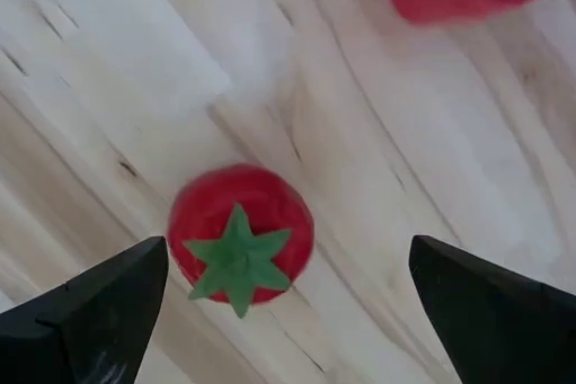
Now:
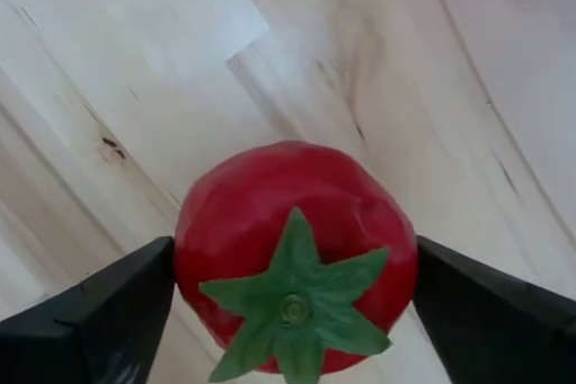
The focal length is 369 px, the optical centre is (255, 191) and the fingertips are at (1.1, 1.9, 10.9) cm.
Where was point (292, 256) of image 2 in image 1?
[236, 231]
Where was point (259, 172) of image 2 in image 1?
[218, 184]
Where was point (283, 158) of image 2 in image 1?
[233, 176]
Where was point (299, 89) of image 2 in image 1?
[253, 123]
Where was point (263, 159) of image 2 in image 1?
[221, 176]
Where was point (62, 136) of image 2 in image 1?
[90, 162]
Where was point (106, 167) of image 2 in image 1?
[122, 181]
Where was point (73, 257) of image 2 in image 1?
[99, 242]
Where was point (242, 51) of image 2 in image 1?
[213, 99]
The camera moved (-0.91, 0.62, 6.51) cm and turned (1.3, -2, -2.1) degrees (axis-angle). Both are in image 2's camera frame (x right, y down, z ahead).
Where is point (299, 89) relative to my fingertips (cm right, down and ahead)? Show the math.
Same point in image 1: (253, 123)
Lens distortion: small
With the camera's turn undone = (253, 123) rotated by (-1.3, 2, 2.1) degrees = (268, 132)
Disparity in y = 132 - 89 = 43 px
Pixels from centre = 132 - 191 = -59 px
Depth = (focal length * move down - pixels from centre * move ahead) / disparity = (369 * 0.62 - (-59) * 6.51) / 43 = (228.78 - (-384.09)) / 43 = 612.87 / 43 = 14.3 cm
Right of the camera = (x - centre x) * depth / focal length = (299 - 255) * 14.3 / 369 = 1.7 cm
Down from the camera = (y - centre y) * depth / focal length = (89 - 191) * 14.3 / 369 = -4.0 cm
Offset = (right, down, depth) - fingertips = (1.7, -4.0, 14.3) - (1.1, 1.9, 10.9) = (0.6, -5.9, 3.4) cm
Is that point where the fingertips would close? no
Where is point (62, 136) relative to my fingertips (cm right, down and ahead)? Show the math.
Same point in image 1: (90, 162)
Lens distortion: small
With the camera's turn undone = (90, 162) rotated by (-1.3, 2, 2.1) degrees = (106, 165)
Disparity in x = 106 - 62 = 44 px
Pixels from centre = 106 - 255 = -149 px
Depth = (focal length * move right - pixels from centre * move ahead) / disparity = (369 * (-0.91) - (-149) * 6.51) / 44 = (-335.79 - (-969.99)) / 44 = 634.2 / 44 = 14.4 cm
Right of the camera = (x - centre x) * depth / focal length = (62 - 255) * 14.4 / 369 = -7.5 cm
Down from the camera = (y - centre y) * depth / focal length = (136 - 191) * 14.4 / 369 = -2.1 cm
Offset = (right, down, depth) - fingertips = (-7.5, -2.1, 14.4) - (1.1, 1.9, 10.9) = (-8.6, -4.0, 3.5) cm
Is that point where the fingertips would close? no
